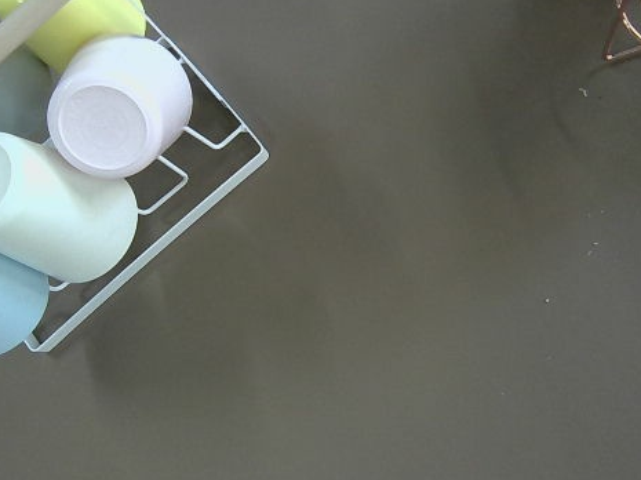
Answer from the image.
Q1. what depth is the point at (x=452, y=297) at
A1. About 427 millimeters

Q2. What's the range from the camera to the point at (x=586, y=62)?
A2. About 441 millimeters

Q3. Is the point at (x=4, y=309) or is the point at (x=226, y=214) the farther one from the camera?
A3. The point at (x=226, y=214)

